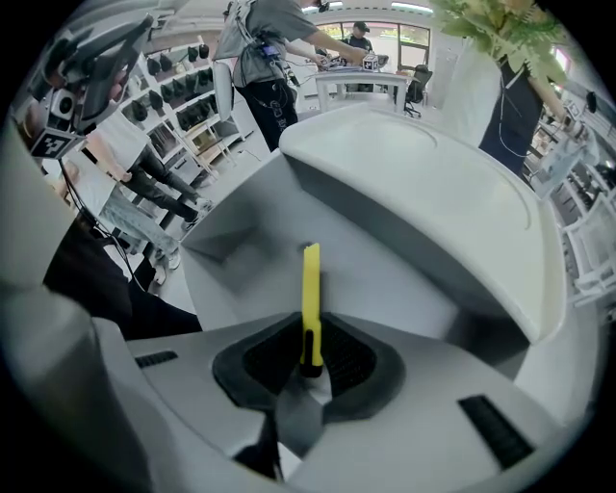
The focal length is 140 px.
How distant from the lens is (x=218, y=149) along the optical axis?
70.15 inches

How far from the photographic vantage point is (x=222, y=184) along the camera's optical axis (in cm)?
150.6

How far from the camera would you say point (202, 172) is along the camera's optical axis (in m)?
1.591

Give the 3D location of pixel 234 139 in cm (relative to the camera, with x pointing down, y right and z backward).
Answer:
(-176.2, -134.3, -198.0)

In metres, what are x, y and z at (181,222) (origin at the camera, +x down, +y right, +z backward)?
(-0.219, -1.487, -1.295)

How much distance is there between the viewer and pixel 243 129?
2.114 metres

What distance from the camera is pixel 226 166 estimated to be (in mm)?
1733

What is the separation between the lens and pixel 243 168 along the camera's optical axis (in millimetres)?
1610

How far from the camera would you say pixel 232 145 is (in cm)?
211.9

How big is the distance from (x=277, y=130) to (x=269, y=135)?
0.207 ft

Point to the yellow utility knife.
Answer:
(310, 284)

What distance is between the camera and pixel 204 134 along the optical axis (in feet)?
5.107
